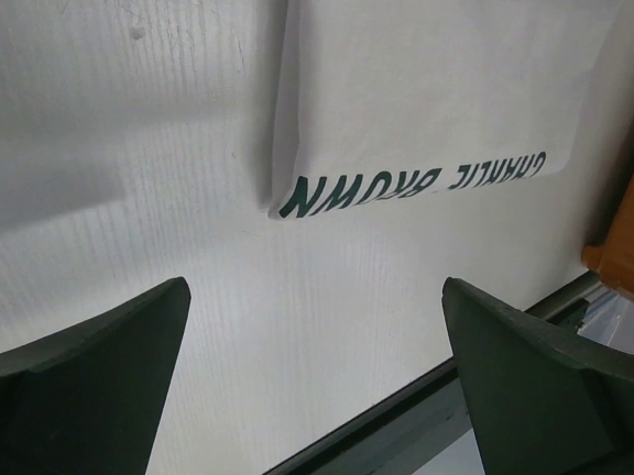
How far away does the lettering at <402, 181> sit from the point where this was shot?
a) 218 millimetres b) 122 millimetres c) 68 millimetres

a

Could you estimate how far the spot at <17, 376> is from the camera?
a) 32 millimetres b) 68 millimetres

b

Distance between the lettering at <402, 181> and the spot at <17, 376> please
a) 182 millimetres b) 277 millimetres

a

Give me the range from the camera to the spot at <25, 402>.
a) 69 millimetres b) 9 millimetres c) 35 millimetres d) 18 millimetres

a

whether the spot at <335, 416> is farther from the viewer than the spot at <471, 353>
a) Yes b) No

a

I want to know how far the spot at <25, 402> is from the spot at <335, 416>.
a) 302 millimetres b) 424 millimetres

a

